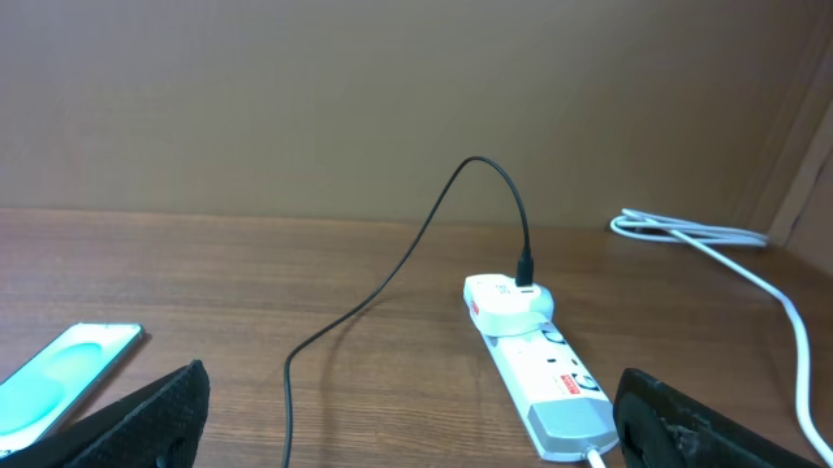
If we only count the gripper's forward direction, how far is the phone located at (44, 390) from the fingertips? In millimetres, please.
163 millimetres

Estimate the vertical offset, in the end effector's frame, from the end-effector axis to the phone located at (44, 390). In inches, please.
Down by 6.6 inches

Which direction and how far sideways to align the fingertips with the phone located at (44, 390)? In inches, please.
Left by 10.9 inches

